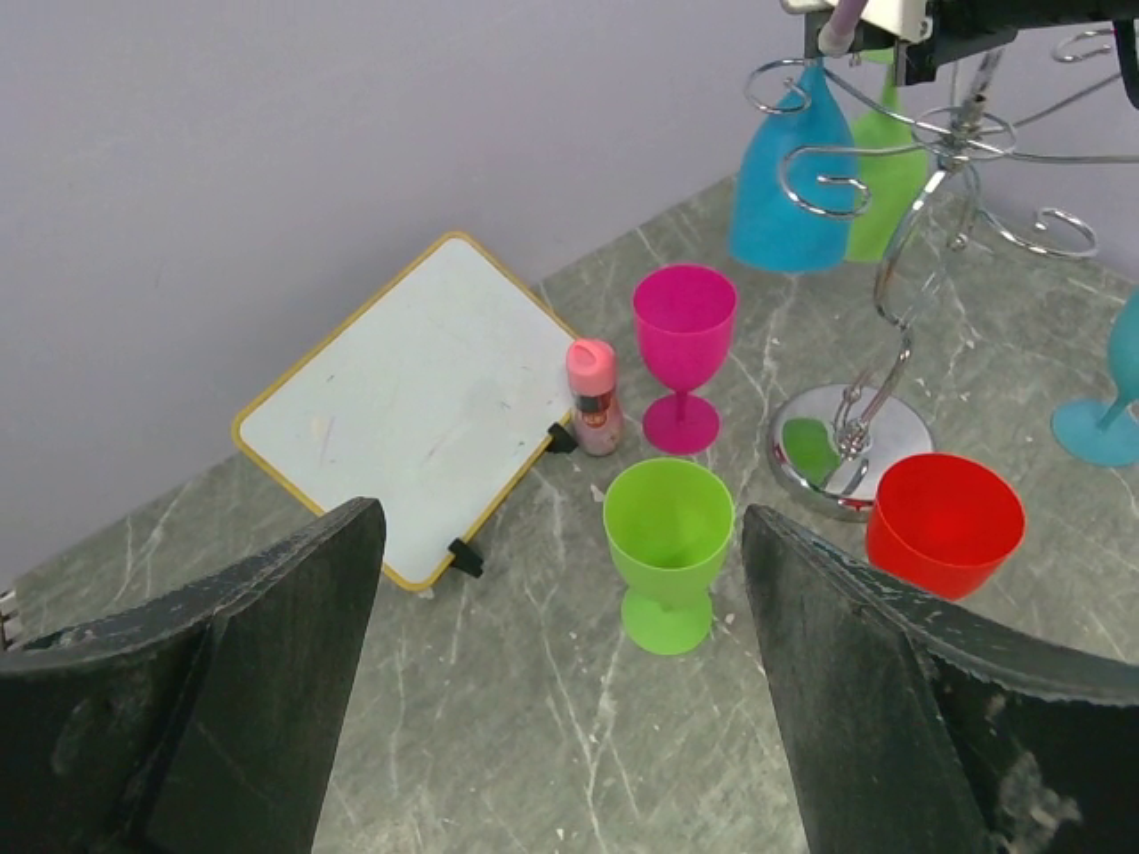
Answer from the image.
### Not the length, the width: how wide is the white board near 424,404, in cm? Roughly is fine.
Approx. 21 centimetres.

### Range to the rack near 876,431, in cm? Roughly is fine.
Approx. 63 centimetres.

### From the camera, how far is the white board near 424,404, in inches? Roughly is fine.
Approx. 25 inches.

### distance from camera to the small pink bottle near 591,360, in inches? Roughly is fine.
Approx. 23 inches.

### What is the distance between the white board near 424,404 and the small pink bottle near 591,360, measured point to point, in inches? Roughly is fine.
Approx. 6 inches.

